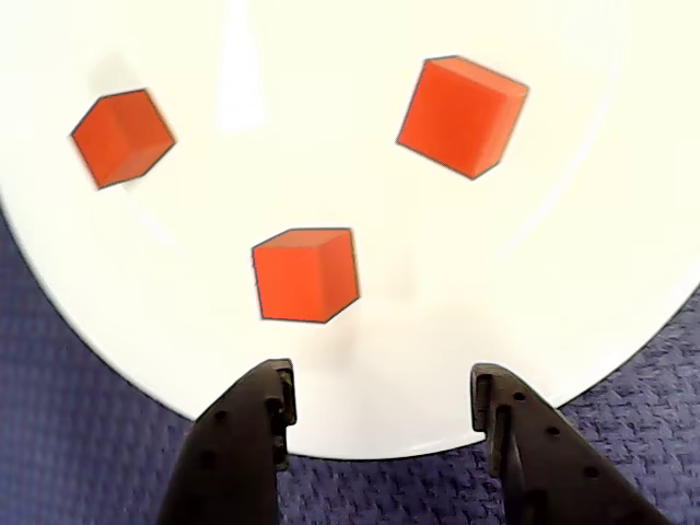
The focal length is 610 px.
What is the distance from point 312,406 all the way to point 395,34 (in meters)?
0.113

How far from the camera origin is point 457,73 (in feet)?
0.448

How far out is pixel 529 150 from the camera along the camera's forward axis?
15.6cm

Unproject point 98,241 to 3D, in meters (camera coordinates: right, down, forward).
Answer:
(-0.104, -0.006, 0.189)

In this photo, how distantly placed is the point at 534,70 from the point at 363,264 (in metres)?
0.076

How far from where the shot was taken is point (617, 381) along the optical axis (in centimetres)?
16.4

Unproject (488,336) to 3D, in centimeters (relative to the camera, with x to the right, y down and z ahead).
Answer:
(2.7, 2.2, 16.7)

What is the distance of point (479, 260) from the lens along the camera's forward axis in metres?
0.171

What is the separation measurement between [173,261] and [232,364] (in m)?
0.041

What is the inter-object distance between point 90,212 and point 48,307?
0.057 meters

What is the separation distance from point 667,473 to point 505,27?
0.470ft

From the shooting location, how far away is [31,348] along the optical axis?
0.212 m

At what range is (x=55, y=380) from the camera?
0.213 meters

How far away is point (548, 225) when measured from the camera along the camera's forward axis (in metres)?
0.159

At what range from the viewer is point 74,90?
17.8 centimetres

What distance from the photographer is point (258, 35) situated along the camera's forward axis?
0.170 m

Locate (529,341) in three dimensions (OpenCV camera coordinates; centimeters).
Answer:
(3.7, 2.3, 15.9)

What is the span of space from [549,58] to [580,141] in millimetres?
24
